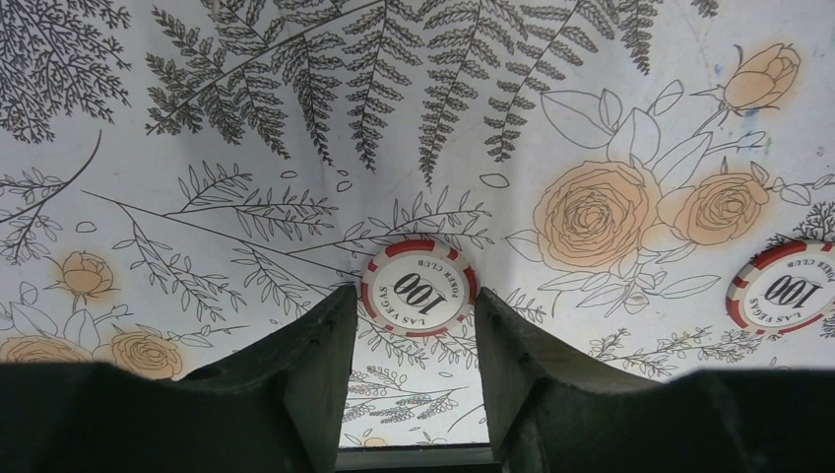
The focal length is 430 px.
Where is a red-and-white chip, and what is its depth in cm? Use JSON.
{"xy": [418, 280], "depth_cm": 14.5}
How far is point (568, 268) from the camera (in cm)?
14.7
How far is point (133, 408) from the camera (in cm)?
3.9
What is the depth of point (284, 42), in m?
0.11
